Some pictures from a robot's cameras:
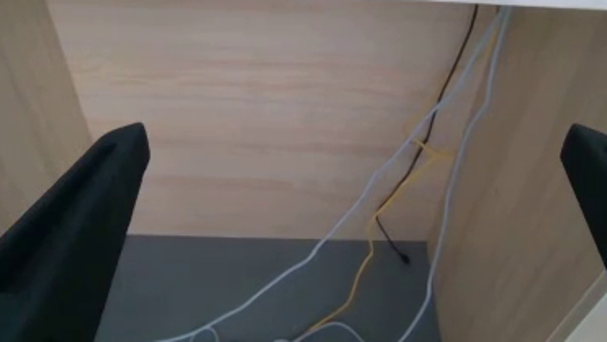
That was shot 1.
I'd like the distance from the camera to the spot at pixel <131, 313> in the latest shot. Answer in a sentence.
Its depth is about 1.25 meters.

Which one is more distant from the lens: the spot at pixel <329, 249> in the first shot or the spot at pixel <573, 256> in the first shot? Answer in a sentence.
That's the spot at pixel <329, 249> in the first shot.

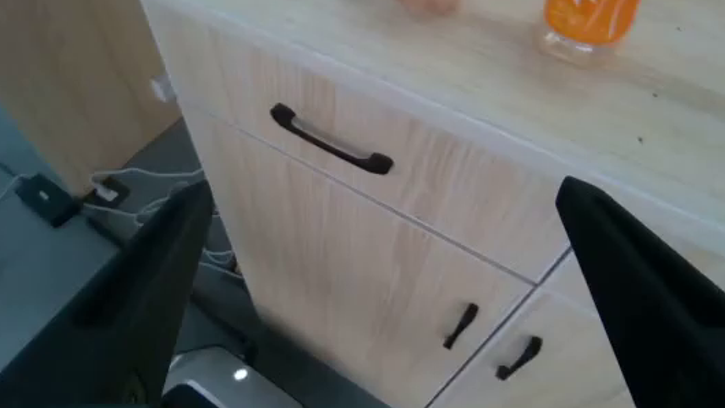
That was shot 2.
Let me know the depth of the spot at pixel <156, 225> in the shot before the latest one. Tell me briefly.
Looks like 1.36 meters.

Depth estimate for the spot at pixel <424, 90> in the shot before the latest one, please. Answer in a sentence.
I'd say 1.03 meters.

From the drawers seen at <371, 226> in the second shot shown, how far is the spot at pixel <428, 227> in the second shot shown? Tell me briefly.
Looks like 0.08 meters.

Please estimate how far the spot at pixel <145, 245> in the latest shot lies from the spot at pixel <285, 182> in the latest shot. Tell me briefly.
approx 0.45 meters

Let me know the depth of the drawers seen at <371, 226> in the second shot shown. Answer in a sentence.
I'd say 0.51 meters.

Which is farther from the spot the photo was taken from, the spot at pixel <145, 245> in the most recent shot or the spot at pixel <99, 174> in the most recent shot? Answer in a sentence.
The spot at pixel <99, 174> in the most recent shot is farther.

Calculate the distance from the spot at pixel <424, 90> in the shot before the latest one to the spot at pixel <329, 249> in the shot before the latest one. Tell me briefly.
Roughly 0.50 meters.

